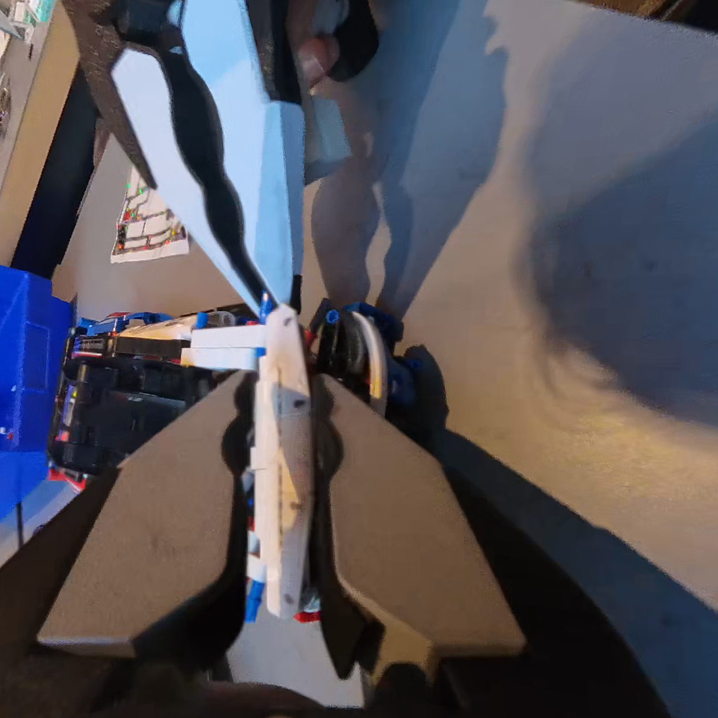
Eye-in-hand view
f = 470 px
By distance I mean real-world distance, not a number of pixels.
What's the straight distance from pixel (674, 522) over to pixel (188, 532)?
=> Approximately 117 mm.
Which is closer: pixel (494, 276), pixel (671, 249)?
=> Pixel (671, 249).
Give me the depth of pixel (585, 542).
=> Approximately 133 mm.
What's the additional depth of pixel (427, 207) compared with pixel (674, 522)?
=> Approximately 76 mm.
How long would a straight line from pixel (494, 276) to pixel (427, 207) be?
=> Approximately 45 mm.
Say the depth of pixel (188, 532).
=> Approximately 73 mm.
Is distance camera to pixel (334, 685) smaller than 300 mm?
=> Yes.
